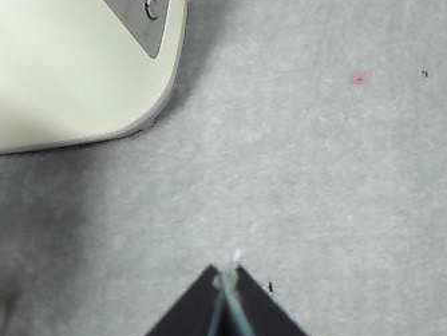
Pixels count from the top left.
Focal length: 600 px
What's the range from the camera to the surface at (x=140, y=54) (mm)?
Answer:
Looks like 342 millimeters.
What depth does the camera see the surface at (x=289, y=79) at (mm)?
Answer:
Its depth is about 370 millimeters.
How distant is the surface at (x=289, y=79) from the surface at (x=140, y=54) (mm)?
Answer:
Approximately 92 millimeters.
Work out how far the surface at (x=173, y=169) is from the camera's viewpoint. Use mm.
Answer:
Around 373 millimeters.
Find the depth of the surface at (x=349, y=162). Use mm.
Answer:
333 millimeters from the camera.
